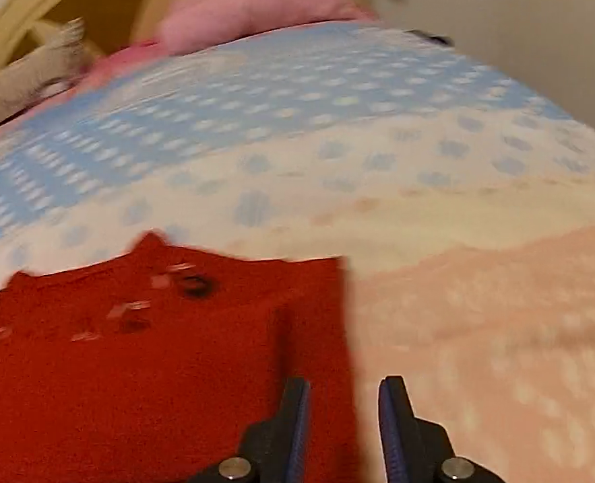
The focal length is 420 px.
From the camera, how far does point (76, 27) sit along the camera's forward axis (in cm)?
131.3

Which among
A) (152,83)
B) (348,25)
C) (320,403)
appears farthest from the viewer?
(348,25)

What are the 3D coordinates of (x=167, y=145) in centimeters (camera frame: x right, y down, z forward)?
(-16.1, -11.9, 48.3)

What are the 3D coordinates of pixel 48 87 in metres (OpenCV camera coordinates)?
(-0.879, -0.551, 1.188)

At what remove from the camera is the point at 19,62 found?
1.208 meters

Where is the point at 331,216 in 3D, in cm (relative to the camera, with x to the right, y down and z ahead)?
(2.3, -1.8, 28.6)

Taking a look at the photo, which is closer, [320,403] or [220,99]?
[320,403]

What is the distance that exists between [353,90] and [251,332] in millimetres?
388

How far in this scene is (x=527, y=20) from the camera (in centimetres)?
131.0

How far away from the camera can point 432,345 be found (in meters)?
0.190

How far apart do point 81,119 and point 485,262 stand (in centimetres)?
78.8

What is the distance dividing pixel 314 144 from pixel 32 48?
163.8 centimetres

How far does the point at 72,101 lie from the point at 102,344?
969 mm

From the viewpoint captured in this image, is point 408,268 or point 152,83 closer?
point 408,268

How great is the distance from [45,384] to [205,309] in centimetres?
11.8

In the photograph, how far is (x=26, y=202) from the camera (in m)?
0.474

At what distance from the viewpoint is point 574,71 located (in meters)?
1.168

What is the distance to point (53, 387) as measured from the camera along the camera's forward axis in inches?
8.27

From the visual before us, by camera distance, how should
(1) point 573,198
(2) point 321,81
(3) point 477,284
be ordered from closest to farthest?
1. (3) point 477,284
2. (1) point 573,198
3. (2) point 321,81

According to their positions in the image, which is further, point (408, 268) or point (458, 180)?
point (458, 180)

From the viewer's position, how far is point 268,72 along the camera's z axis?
65.9 centimetres

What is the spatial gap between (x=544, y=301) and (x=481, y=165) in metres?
0.152

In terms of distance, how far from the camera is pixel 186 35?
1008mm
